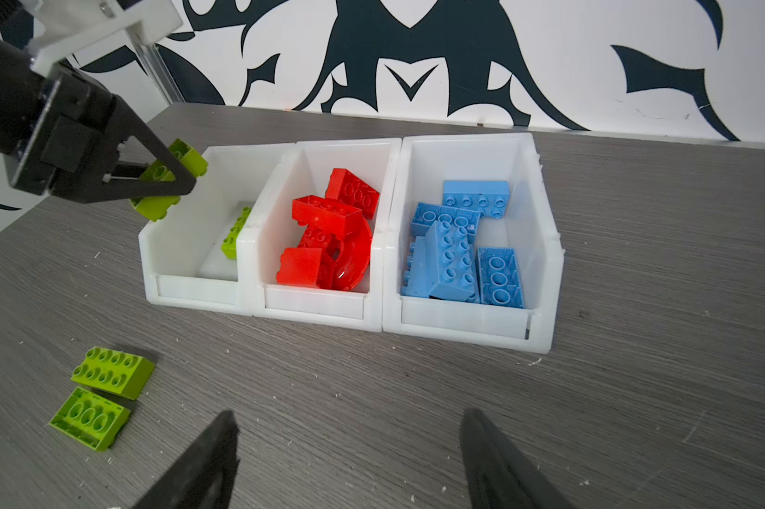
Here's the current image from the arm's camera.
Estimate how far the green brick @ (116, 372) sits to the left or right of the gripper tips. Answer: Roughly 21.1 centimeters left.
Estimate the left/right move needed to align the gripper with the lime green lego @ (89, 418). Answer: Looks like 22.9 centimeters left.
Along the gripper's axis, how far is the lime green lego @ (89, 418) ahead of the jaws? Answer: 12.1 centimeters.
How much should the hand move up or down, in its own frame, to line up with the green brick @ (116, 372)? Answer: Move 13.5 centimeters down.
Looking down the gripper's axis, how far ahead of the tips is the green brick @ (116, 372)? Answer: 14.5 centimeters.
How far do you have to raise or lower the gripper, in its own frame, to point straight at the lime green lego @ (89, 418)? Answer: Shift 16.2 centimeters down.
